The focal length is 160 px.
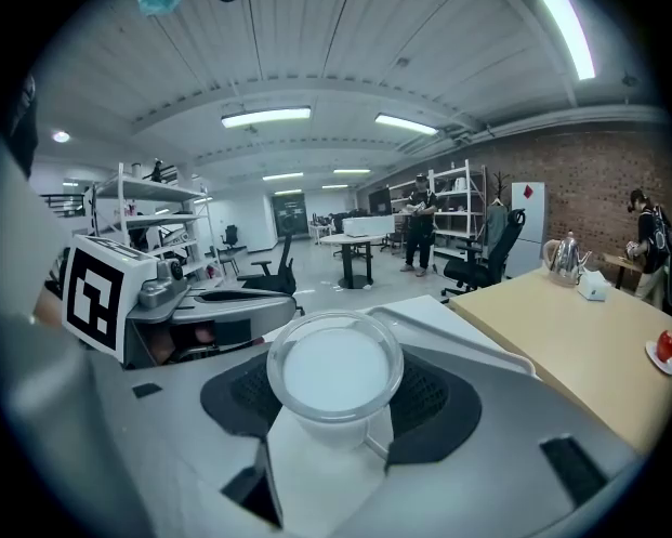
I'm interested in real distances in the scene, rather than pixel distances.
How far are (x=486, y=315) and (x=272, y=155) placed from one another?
15.565ft

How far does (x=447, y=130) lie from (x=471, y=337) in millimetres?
4105

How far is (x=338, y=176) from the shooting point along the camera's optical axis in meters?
5.44

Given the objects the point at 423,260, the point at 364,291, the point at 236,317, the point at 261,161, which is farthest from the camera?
the point at 261,161

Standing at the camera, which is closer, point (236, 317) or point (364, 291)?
point (236, 317)

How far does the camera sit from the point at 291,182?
5.39 meters

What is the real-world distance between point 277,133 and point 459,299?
12.479 feet

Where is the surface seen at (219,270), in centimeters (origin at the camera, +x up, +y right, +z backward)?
(-3.7, -252.1, -311.4)

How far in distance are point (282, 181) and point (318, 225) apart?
2121mm

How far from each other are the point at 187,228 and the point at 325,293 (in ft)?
9.85

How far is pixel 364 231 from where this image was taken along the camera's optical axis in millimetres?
2158

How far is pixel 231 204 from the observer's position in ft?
17.78

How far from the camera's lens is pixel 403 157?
4229 millimetres

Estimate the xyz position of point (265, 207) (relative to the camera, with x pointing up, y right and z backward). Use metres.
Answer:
(2.341, -2.691, -5.743)

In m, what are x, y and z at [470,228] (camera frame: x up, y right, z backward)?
(0.779, 2.656, -2.639)

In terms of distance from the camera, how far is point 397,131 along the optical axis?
2.77 meters

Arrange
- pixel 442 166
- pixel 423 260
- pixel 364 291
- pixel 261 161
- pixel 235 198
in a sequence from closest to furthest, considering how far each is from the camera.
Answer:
pixel 364 291 → pixel 423 260 → pixel 442 166 → pixel 261 161 → pixel 235 198

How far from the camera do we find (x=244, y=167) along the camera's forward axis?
3.82 m

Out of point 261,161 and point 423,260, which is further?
point 261,161

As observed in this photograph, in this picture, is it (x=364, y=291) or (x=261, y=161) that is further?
(x=261, y=161)

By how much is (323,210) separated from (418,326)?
5.91 metres

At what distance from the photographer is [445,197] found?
10.301 ft

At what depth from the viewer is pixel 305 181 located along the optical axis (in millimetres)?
5413
